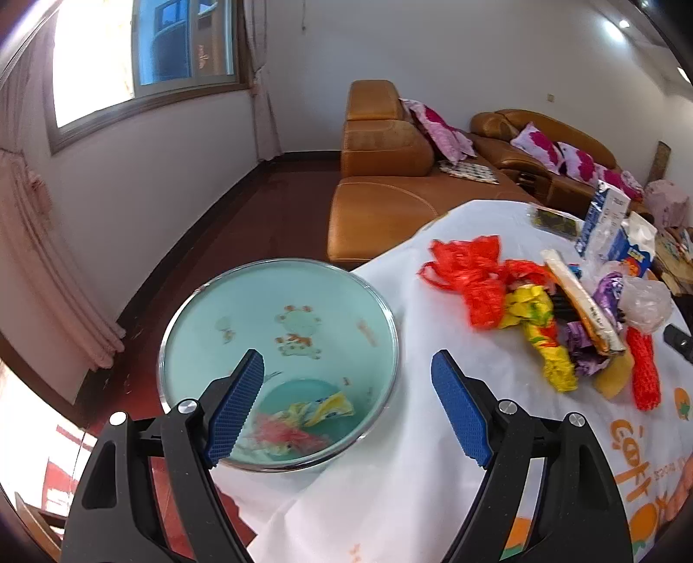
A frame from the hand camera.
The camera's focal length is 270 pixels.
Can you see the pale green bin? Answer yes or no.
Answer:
yes
